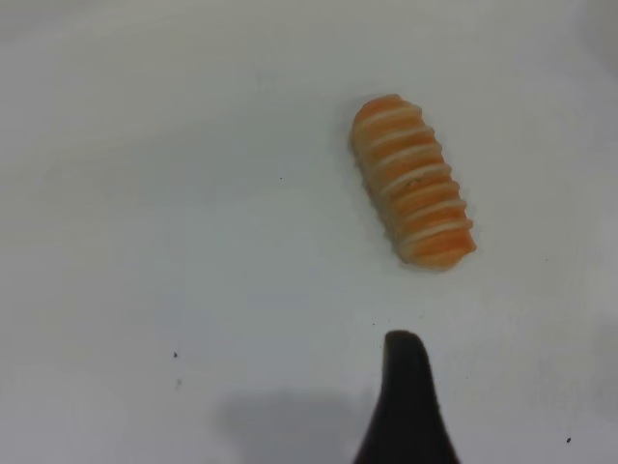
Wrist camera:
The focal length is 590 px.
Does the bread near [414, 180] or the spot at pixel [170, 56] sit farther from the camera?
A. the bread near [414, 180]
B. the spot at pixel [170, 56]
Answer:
B
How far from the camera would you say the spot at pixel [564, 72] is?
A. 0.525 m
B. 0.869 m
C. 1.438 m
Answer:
A
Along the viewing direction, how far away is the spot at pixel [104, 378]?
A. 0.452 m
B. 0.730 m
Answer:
A
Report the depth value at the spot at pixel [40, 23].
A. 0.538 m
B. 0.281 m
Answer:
A
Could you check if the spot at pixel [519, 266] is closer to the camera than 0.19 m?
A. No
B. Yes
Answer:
A
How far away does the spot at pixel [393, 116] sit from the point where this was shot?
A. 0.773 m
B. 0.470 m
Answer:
B
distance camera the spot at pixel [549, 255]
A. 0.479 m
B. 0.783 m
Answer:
A
